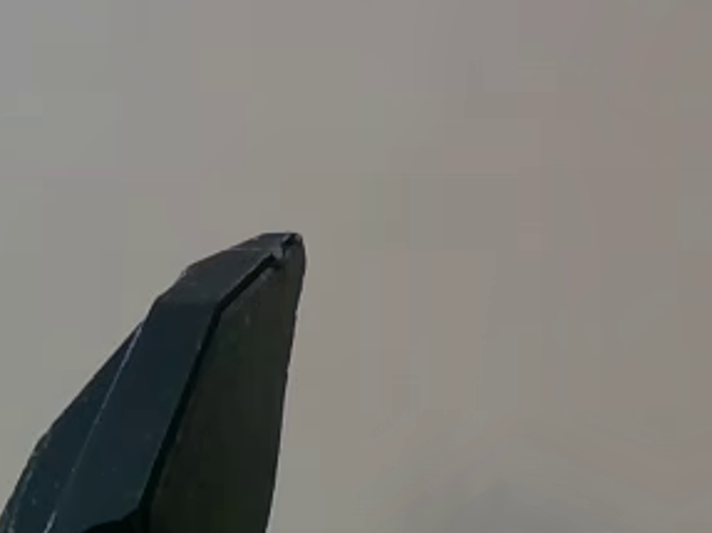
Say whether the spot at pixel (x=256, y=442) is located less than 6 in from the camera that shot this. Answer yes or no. Yes
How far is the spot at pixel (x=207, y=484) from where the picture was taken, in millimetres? 95 mm
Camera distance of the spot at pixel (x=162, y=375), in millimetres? 95 mm
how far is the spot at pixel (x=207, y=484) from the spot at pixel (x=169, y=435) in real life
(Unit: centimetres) 0.9 cm
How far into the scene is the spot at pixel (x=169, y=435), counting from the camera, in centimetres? 8.9 cm
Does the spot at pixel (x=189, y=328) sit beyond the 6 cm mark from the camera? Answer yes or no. Yes
